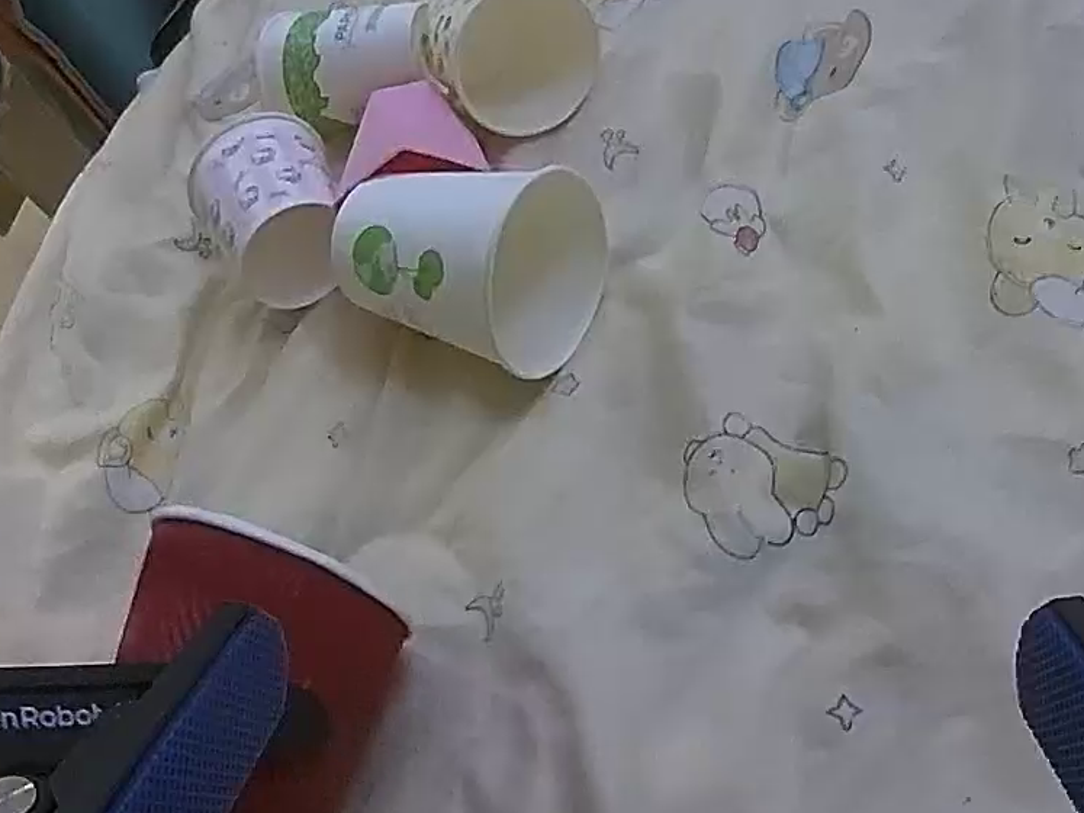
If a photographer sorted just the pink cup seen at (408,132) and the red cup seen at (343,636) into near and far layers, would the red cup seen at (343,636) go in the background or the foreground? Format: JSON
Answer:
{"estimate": "the foreground"}
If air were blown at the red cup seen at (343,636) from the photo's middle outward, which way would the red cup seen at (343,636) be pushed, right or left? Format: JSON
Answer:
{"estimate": "left"}
